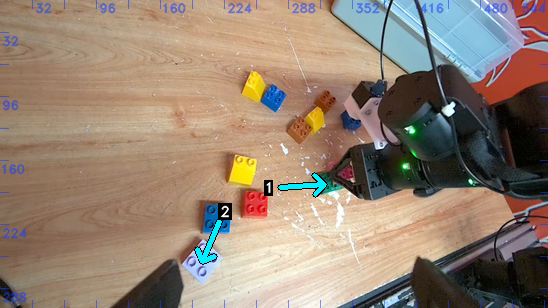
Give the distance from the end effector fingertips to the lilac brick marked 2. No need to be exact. 0.22 meters
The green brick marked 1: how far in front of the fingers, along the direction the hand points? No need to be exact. 0.25 meters
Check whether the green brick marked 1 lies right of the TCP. yes
